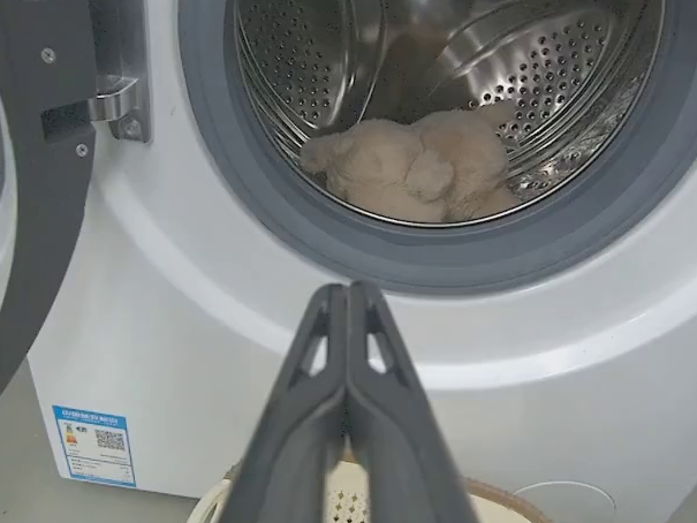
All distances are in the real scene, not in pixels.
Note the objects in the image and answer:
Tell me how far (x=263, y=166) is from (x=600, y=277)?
259 mm

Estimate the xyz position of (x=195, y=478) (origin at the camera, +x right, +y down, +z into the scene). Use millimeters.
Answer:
(-152, 215, 556)

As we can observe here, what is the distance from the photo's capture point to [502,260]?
41.2cm

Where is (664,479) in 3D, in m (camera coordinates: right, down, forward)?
(0.285, 0.199, 0.496)

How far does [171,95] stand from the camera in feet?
1.211

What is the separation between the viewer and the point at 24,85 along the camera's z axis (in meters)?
0.284

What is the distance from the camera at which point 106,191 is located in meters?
0.394

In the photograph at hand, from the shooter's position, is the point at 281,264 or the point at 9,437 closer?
the point at 281,264

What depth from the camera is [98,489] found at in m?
0.602

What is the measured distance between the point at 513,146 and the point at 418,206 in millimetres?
164

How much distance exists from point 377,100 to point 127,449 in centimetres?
48.6

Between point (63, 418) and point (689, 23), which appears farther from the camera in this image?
point (63, 418)

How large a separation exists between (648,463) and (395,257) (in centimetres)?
29.7

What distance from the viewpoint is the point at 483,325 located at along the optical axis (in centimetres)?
44.4

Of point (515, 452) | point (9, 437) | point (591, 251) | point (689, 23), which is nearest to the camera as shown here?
point (689, 23)

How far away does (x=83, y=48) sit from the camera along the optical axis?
0.307 metres

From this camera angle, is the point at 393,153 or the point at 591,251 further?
the point at 393,153

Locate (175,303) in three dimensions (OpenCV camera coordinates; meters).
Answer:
(-0.134, 0.033, 0.437)

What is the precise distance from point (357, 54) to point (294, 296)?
38.0 cm

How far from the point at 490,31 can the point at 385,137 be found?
8.67 inches

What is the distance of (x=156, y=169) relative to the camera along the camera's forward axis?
398 mm

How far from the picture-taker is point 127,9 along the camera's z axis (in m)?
0.337

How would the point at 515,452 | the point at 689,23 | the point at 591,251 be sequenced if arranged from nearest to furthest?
the point at 689,23
the point at 591,251
the point at 515,452
